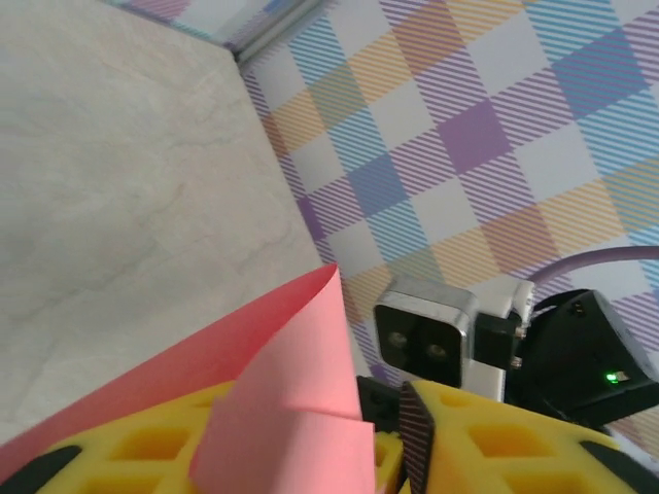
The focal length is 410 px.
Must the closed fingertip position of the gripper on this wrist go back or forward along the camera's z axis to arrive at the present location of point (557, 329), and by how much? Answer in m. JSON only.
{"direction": "forward", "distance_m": 0.133}

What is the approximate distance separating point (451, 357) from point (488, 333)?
19mm

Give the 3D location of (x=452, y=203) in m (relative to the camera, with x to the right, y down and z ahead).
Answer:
(0.214, -0.075, 0.671)

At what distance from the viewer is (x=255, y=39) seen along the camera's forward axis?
2.432 ft

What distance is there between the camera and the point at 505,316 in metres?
0.176

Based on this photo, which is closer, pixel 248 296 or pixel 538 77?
pixel 248 296

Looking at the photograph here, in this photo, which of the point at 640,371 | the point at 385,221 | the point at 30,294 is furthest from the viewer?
the point at 385,221

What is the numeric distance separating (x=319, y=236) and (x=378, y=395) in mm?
594

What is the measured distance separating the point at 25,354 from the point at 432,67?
2.121 ft

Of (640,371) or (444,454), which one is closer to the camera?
(444,454)

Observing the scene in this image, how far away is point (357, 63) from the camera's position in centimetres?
69.7

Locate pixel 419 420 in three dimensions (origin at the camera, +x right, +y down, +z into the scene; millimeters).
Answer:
(18, 33, 77)

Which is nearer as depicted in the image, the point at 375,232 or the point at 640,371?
the point at 640,371

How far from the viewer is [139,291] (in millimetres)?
389

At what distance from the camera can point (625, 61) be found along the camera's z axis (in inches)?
21.25

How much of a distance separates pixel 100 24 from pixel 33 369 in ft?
1.324

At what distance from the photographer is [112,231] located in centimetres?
38.9

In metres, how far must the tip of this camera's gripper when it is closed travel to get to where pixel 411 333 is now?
0.095

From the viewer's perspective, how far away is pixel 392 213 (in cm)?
71.7

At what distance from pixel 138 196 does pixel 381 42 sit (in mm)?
479

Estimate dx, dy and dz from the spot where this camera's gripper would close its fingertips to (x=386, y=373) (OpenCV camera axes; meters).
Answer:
(0.119, 0.201, 0.673)

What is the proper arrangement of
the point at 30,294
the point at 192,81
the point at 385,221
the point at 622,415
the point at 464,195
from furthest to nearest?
1. the point at 385,221
2. the point at 464,195
3. the point at 192,81
4. the point at 30,294
5. the point at 622,415

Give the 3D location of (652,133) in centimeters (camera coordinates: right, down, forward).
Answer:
(44.5, -15.6, 54.1)

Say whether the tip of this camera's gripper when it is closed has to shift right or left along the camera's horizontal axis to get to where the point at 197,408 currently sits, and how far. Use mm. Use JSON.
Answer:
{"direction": "left", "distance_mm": 25}

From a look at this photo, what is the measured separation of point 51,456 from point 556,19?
720 millimetres

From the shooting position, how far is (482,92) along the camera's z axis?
0.622 meters

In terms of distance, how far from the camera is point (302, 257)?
0.653 m
